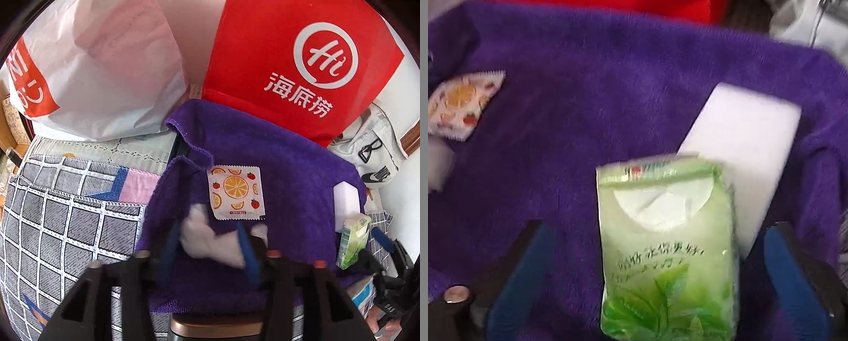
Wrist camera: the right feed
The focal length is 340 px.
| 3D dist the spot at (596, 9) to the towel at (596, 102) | 7.3 cm |
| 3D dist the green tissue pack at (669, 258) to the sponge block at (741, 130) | 7.1 cm |
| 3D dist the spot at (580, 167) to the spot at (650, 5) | 12.2 cm |
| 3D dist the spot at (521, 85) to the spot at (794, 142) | 19.2 cm |
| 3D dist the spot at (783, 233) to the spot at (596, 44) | 19.6 cm |
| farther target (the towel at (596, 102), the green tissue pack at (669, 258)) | The towel |
